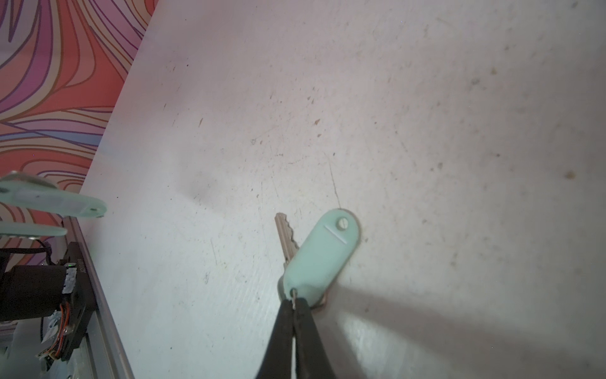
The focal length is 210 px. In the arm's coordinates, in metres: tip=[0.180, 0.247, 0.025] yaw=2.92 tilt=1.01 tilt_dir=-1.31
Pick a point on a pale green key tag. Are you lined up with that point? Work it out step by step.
Pale green key tag: pixel (325, 251)
Where the gripper would land if lowered straight down: (306, 306)
Offset right in the image ≈ 0.015 m
Offset up in the image ≈ 0.023 m
Image right, in the arm's axes = (cos(yaw), sin(yaw)) = (cos(2.92), sin(2.92)) = (-0.976, 0.220)
Image up, in the arm's axes = (-sin(yaw), cos(yaw)) = (-0.220, -0.976)
Move = offset right · image right + offset up · image up = 0.015 · (-0.976, 0.220) + 0.023 · (-0.220, -0.976) = (-0.020, -0.019) m
New position = tip + move = (0.180, 0.247) + (-0.020, -0.019) = (0.160, 0.228) m
Distance to move = √((-0.020)² + (-0.019)²) = 0.028 m
Lined up (within 0.02 m)? 0.028 ≥ 0.02, so no
